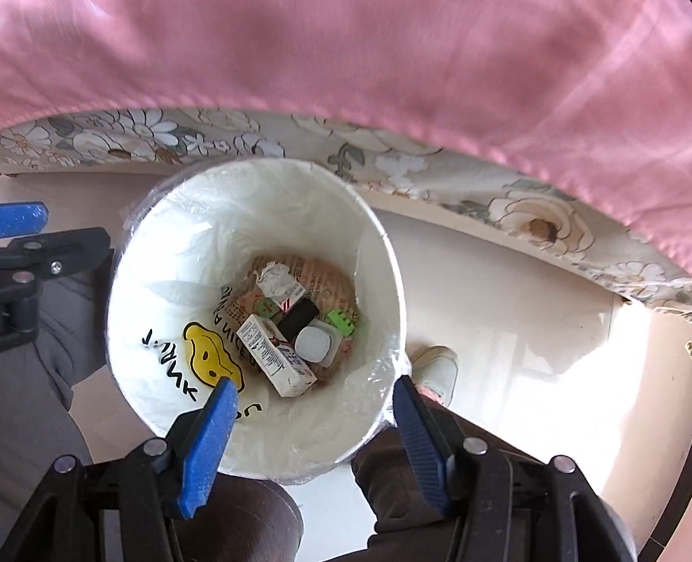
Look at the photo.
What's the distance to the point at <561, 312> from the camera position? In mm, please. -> About 507 mm.
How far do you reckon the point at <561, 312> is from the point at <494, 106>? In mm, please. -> About 552 mm.
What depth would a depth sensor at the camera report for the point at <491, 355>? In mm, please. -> About 497 mm.
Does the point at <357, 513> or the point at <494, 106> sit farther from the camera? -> The point at <357, 513>.
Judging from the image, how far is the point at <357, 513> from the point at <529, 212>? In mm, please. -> About 572 mm.
